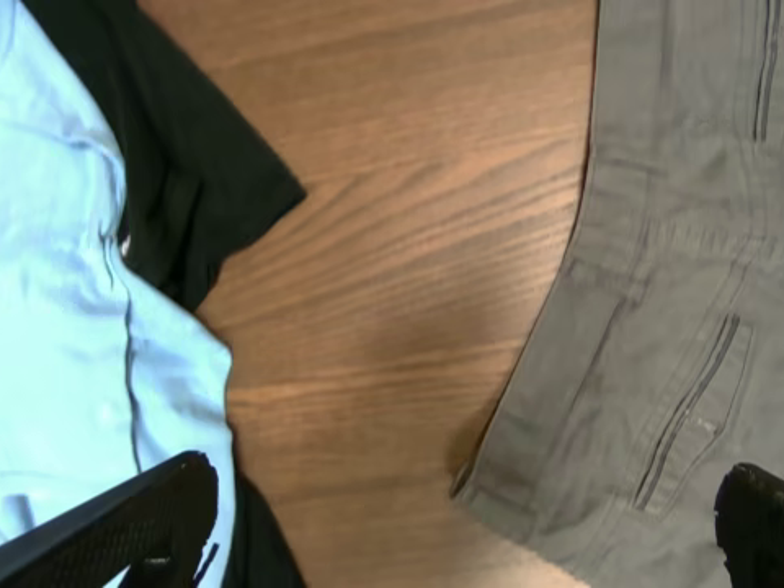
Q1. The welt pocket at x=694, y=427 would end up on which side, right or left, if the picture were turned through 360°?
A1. right

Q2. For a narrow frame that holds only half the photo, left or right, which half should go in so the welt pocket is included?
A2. right

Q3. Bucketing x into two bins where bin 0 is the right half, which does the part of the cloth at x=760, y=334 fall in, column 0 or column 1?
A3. column 0

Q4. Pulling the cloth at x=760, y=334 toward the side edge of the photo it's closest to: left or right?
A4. right

